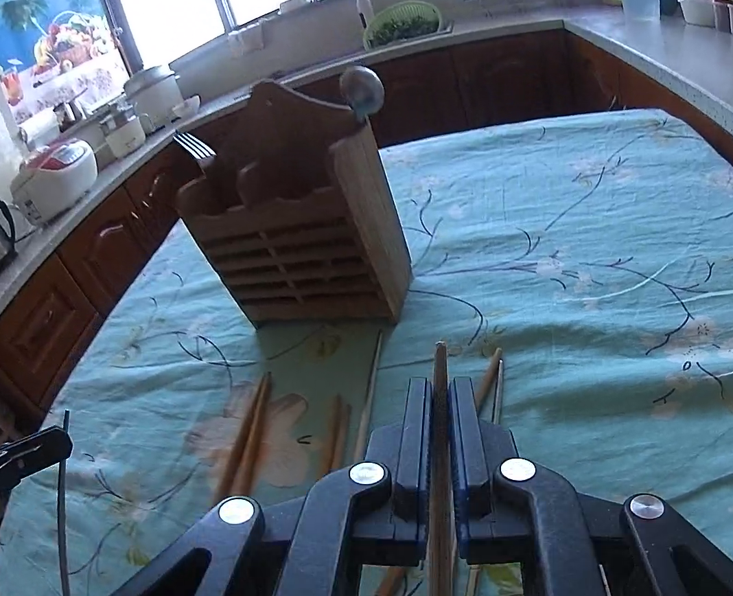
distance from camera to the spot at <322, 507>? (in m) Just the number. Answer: 0.07
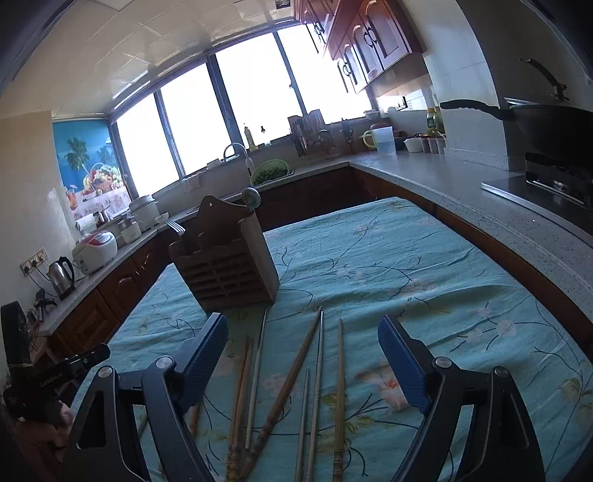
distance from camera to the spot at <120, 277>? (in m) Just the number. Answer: 1.02
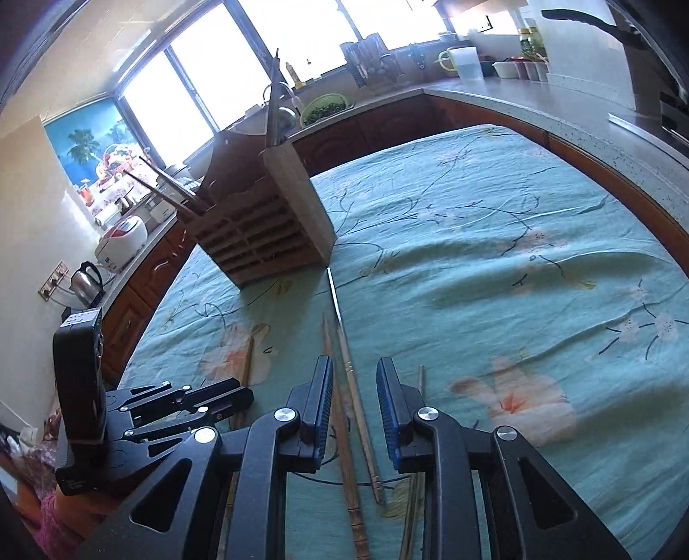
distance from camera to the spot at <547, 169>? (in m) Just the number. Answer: 0.24
